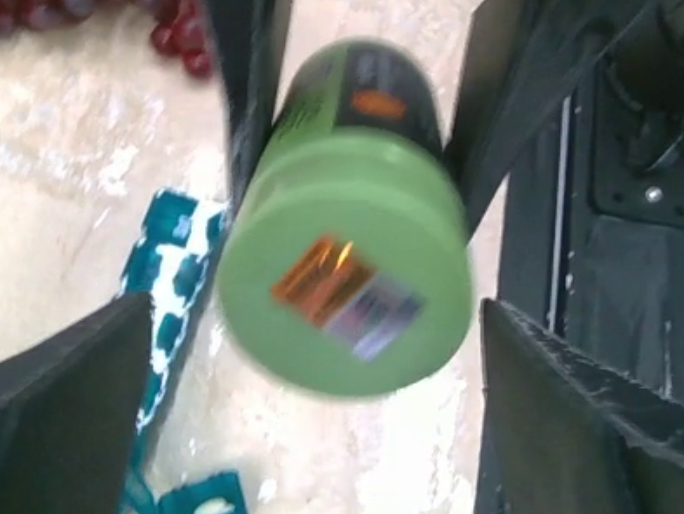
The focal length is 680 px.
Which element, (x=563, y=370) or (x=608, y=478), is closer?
(x=608, y=478)

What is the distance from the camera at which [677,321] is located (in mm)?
397

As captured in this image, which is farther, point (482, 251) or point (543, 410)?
point (482, 251)

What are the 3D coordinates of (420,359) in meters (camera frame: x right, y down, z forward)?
(0.016, 0.020, 0.136)

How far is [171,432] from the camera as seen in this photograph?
0.350 m

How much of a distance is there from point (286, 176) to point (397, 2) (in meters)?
0.349

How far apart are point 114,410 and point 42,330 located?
10.04 inches

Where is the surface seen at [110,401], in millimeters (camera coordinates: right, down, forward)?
(-41, 25, 123)

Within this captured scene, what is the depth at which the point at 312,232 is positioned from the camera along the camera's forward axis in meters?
0.122

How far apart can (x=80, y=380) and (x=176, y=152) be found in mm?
296

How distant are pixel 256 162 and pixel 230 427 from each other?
222mm

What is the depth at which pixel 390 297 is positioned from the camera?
0.129 meters

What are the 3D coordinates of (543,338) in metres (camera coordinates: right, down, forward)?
(0.035, 0.014, 0.118)

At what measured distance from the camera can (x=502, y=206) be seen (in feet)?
1.343

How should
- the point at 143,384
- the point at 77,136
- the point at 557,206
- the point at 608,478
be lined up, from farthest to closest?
the point at 557,206, the point at 77,136, the point at 143,384, the point at 608,478

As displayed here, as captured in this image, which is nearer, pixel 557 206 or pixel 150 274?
pixel 150 274

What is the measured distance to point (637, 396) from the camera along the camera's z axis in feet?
0.304

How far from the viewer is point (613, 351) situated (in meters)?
0.389

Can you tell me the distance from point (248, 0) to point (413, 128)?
4.5cm

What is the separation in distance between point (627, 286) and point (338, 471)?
7.82 inches

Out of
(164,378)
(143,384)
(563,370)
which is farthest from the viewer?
(164,378)

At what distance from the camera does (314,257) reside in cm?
12.5

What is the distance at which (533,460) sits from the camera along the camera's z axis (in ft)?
0.361
